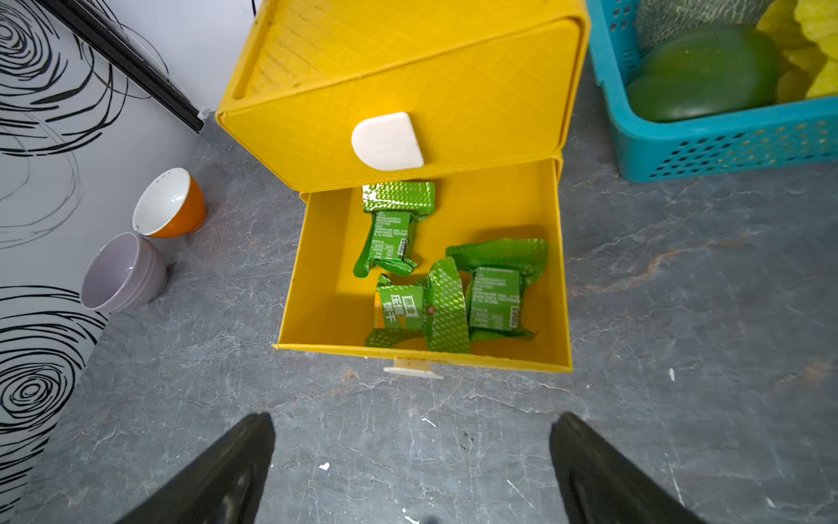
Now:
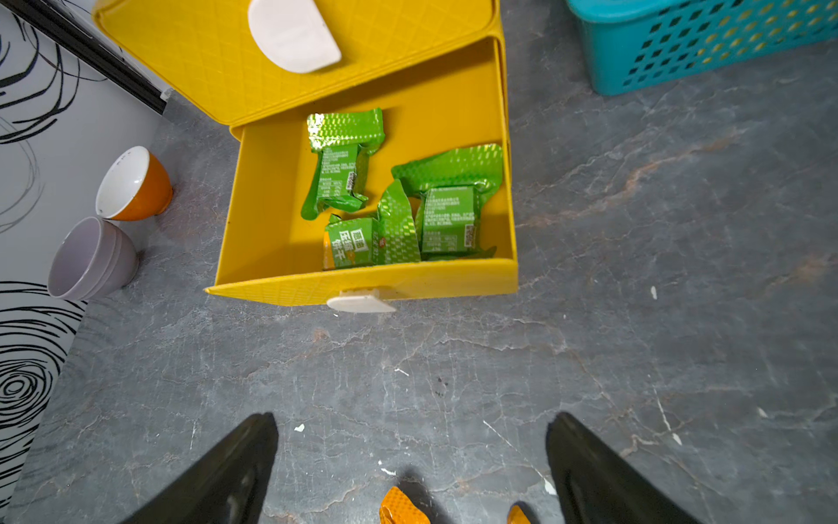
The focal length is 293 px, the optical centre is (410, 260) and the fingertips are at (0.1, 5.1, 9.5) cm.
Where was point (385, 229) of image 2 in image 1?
[434, 298]
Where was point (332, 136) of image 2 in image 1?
[384, 199]
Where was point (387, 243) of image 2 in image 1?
[435, 312]
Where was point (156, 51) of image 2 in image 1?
[258, 139]
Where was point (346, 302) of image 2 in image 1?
[403, 372]
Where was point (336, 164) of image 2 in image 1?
[389, 229]
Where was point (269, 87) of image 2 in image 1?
[349, 171]
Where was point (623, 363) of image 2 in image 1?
[642, 439]
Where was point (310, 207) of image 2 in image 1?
[362, 265]
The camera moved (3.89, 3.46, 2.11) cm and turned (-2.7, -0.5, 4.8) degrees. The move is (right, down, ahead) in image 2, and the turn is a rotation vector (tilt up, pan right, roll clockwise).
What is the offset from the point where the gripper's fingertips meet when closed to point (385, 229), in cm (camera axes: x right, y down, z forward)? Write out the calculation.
In image 1: (434, 298)
Lens distortion: small
Without the rotation = (434, 298) rotated by (2.7, 0.5, -4.8) degrees = (439, 282)
Parallax in x = 439 - 385 = 54 px
Pixels from centre = 439 - 410 = 29 px
Depth = (focal length * move right - pixels from centre * move ahead) / parallax = (293 * 3.89 - 29 * 2.11) / 54 = (1139.77 - 61.19) / 54 = 1078.58 / 54 = 20.0 cm
Right of the camera = (x - centre x) * depth / focal length = (385 - 410) * 20.0 / 293 = -1.7 cm
Down from the camera = (y - centre y) * depth / focal length = (229 - 260) * 20.0 / 293 = -2.1 cm
Offset = (right, down, depth) - fingertips = (-1.7, -2.1, 20.0) - (0.1, 5.1, 9.5) = (-1.8, -7.2, 10.5) cm
Would the fingertips close on that exact spot? no
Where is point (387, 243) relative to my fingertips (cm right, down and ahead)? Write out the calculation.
In image 1: (435, 312)
Lens distortion: small
Without the rotation = (435, 312) rotated by (2.7, 0.5, -4.8) degrees = (441, 296)
Parallax in x = 441 - 387 = 54 px
Pixels from centre = 441 - 410 = 31 px
Depth = (focal length * move right - pixels from centre * move ahead) / parallax = (293 * 3.89 - 31 * 2.11) / 54 = (1139.77 - 65.41) / 54 = 1074.36 / 54 = 19.9 cm
Right of the camera = (x - centre x) * depth / focal length = (387 - 410) * 19.9 / 293 = -1.6 cm
Down from the camera = (y - centre y) * depth / focal length = (243 - 260) * 19.9 / 293 = -1.2 cm
Offset = (right, down, depth) - fingertips = (-1.6, -1.2, 19.9) - (0.1, 5.1, 9.5) = (-1.7, -6.3, 10.4) cm
Would the fingertips close on that exact spot? no
